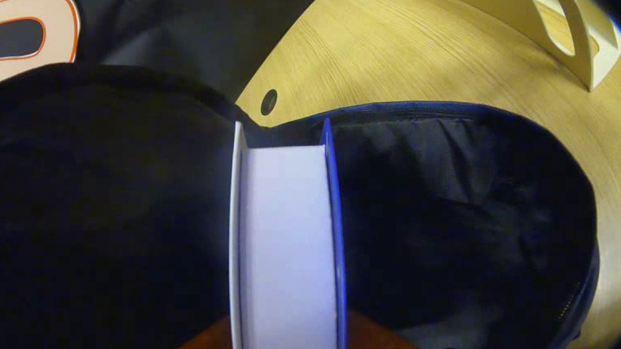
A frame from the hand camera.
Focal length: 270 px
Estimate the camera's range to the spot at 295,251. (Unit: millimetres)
88 millimetres

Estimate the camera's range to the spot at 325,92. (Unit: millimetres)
366 millimetres

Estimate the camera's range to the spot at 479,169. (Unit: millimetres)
158 millimetres

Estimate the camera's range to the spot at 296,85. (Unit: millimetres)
428 millimetres

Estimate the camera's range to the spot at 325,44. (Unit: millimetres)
383 millimetres

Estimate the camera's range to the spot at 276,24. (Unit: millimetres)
458 millimetres

